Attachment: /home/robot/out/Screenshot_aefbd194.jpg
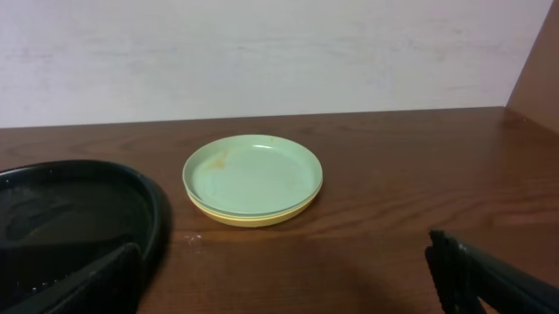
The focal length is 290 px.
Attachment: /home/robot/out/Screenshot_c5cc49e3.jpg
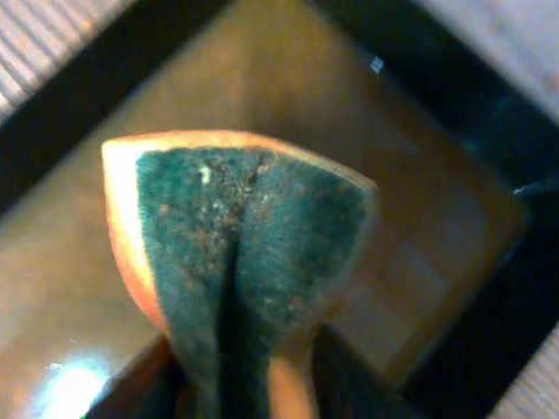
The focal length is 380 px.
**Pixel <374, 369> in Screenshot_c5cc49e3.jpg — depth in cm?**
approx. 16.5 centimetres

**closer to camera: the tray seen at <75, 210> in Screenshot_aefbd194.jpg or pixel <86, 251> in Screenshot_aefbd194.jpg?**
pixel <86, 251> in Screenshot_aefbd194.jpg

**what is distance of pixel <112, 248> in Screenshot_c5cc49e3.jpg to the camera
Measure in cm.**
approx. 15.6 centimetres

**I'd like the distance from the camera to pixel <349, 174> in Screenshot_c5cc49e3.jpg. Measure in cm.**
approx. 17.4 centimetres

